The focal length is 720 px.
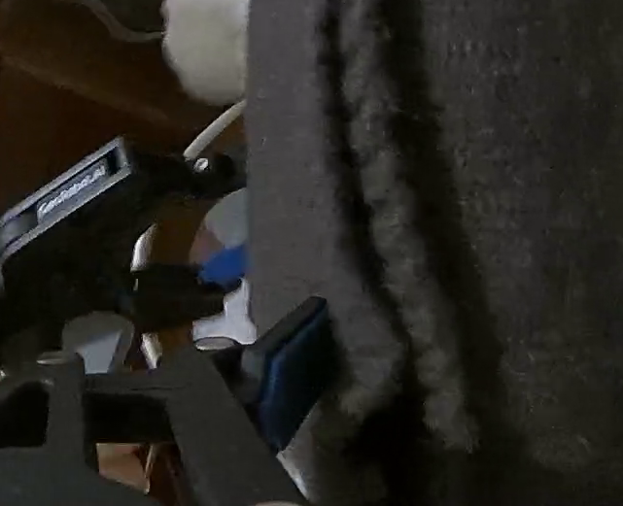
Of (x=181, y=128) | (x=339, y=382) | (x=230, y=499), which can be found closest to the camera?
(x=230, y=499)

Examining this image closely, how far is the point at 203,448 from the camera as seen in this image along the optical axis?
0.077m

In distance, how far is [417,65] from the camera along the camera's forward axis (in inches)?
4.41

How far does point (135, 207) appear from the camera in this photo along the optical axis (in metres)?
0.277

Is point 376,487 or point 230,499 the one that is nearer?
point 230,499

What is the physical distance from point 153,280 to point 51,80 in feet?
0.682

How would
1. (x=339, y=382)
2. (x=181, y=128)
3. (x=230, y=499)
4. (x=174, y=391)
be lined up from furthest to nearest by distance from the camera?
(x=181, y=128)
(x=339, y=382)
(x=174, y=391)
(x=230, y=499)

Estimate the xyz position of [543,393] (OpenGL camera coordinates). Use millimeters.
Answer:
(34, -22, -106)

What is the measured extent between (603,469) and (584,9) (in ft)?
0.245

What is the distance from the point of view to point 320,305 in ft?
0.390

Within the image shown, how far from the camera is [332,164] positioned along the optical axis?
4.65 inches

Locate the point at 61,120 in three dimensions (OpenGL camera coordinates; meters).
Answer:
(-0.175, 0.083, -0.475)

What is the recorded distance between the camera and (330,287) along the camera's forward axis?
0.392 feet

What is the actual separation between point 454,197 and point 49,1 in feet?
2.270

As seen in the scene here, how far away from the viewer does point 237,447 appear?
0.252ft

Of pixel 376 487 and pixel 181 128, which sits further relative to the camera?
pixel 181 128

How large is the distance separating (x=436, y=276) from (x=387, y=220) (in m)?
0.011

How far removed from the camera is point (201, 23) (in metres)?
0.458

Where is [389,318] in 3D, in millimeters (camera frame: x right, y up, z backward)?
(12, -10, -113)

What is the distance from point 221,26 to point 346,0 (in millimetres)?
355

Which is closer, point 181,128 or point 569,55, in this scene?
point 569,55

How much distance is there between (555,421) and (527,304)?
19 mm

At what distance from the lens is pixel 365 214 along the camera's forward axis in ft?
0.383
